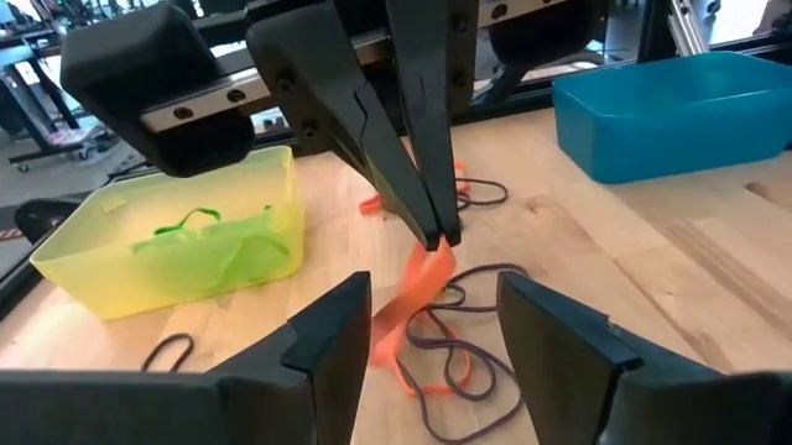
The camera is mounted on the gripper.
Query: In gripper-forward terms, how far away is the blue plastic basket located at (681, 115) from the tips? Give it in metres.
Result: 0.232m ahead.
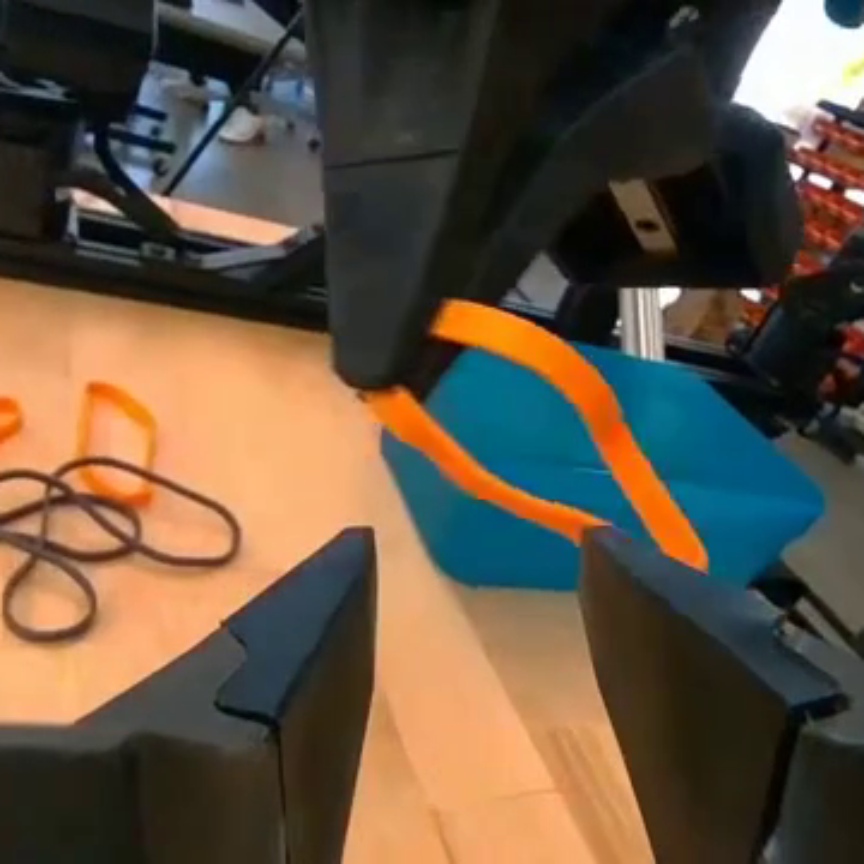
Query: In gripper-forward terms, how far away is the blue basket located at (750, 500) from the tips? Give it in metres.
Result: 0.199m ahead.
